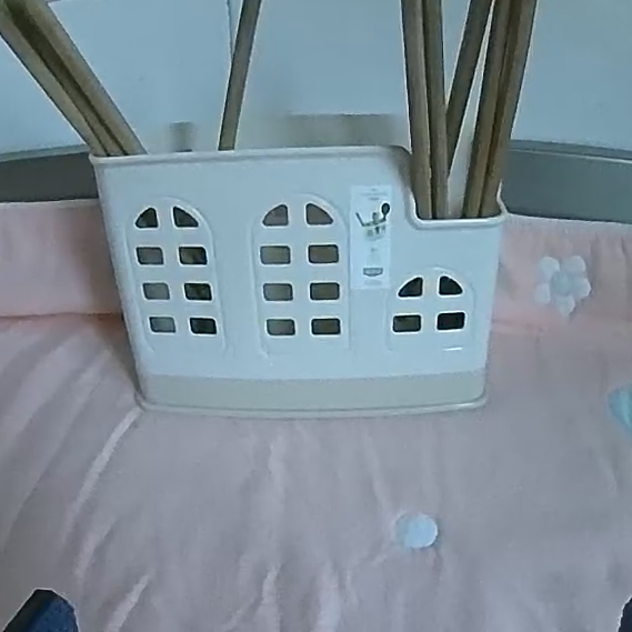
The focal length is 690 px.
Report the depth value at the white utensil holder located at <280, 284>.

12.6 in.

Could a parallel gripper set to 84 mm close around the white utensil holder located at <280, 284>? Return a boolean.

False

